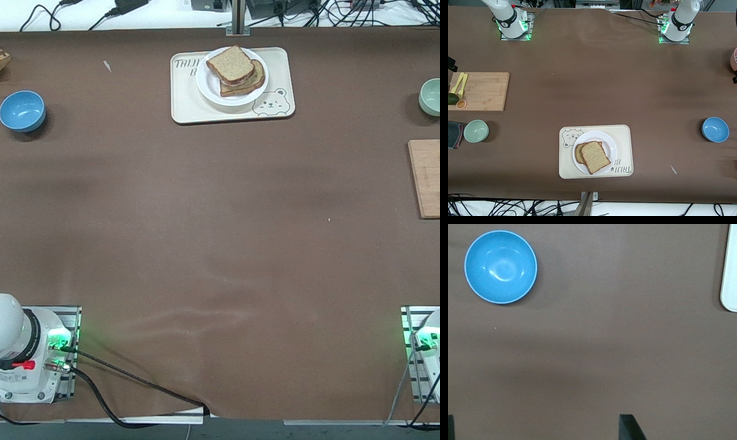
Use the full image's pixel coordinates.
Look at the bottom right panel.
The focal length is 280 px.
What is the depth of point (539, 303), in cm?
57.0
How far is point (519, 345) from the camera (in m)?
0.580
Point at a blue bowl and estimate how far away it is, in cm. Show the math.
Pixel: (500, 266)
Endpoints: (464, 267), (537, 267)
Size in the image = 537 - 464 = 73 px
True size ≈ 13.6 cm
Depth = focal length * true size / size in the image = 280 * 13.6 / 73 = 52.2 cm
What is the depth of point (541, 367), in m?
0.586
